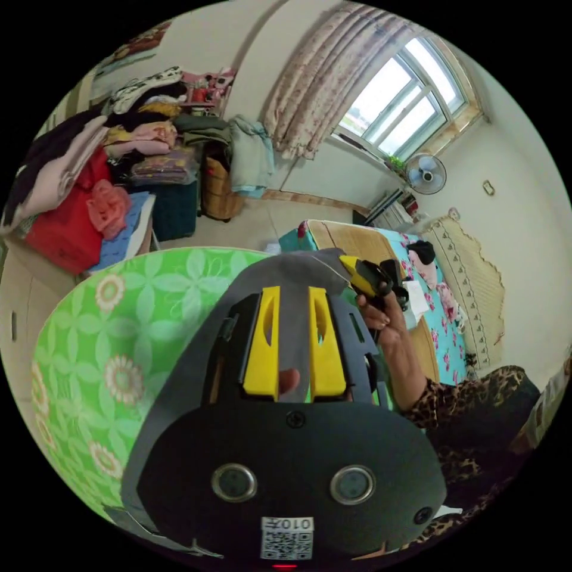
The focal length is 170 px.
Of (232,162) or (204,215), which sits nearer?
(232,162)

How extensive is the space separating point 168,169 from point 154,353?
0.949m

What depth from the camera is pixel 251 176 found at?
947 mm

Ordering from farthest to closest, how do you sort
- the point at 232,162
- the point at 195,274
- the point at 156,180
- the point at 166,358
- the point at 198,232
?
the point at 198,232
the point at 232,162
the point at 156,180
the point at 195,274
the point at 166,358

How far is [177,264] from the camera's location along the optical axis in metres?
0.266

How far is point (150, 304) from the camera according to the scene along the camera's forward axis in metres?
0.219

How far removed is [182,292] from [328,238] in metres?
0.940

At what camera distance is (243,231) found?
4.933 ft

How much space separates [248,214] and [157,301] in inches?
63.67

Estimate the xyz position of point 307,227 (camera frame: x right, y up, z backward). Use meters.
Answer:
(0.119, 0.396, -0.983)

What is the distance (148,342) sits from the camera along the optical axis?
19.5 centimetres

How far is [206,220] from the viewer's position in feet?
4.557

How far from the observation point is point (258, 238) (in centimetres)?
154.1

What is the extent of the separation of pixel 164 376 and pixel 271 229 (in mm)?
1647

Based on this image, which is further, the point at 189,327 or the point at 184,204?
the point at 184,204

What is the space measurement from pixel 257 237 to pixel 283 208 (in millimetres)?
633

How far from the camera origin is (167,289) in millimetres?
241

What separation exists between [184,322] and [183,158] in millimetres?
979

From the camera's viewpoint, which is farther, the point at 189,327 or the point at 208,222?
the point at 208,222

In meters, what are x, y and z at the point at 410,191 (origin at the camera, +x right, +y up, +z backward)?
(2.166, 1.775, -2.145)

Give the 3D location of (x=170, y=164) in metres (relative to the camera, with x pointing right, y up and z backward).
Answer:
(-0.629, 0.682, -0.598)

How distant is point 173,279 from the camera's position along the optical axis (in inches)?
9.94

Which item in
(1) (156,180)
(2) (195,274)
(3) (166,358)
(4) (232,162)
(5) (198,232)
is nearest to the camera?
(3) (166,358)
